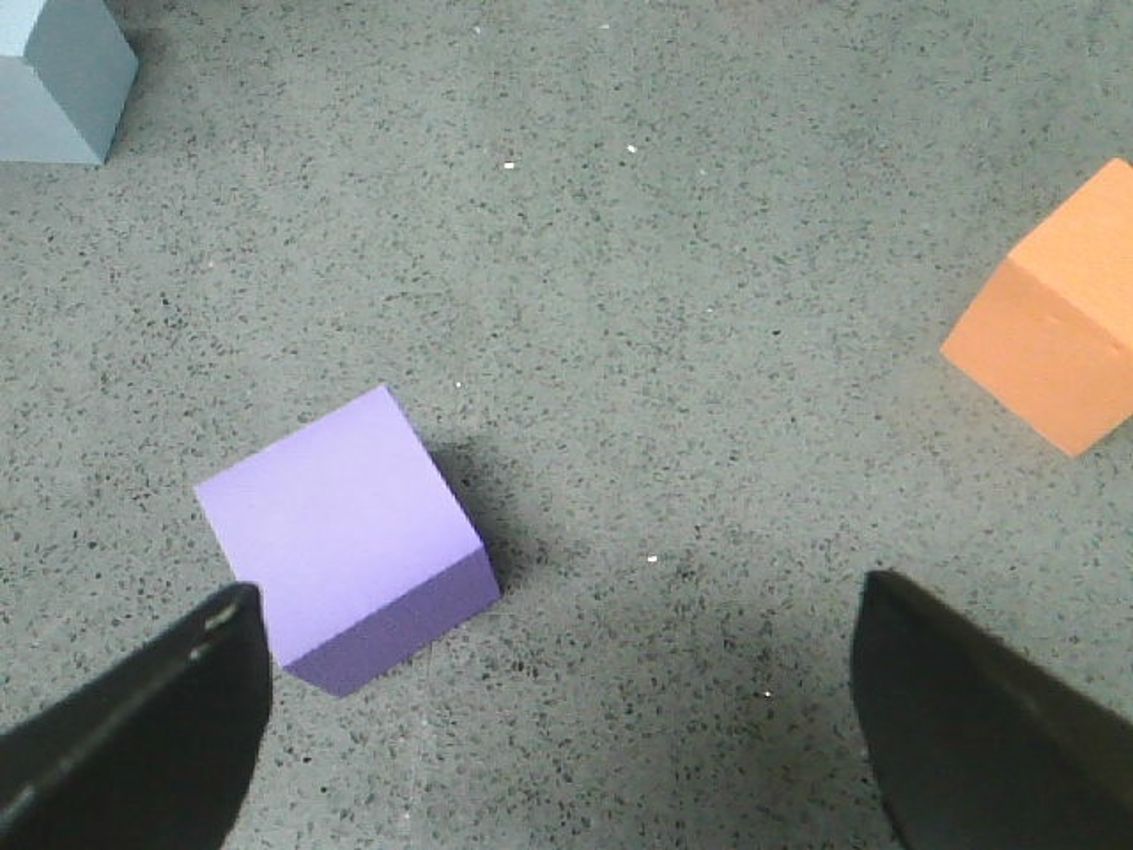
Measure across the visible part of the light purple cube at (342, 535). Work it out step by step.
Physical span ≈ 7.8 cm
Opposite edges: (289, 437), (408, 654)
Apparent span = sqrt((408 - 289)^2 + (654 - 437)^2) = 247 px
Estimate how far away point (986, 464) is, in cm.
31.0
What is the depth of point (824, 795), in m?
0.266
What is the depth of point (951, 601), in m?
0.290
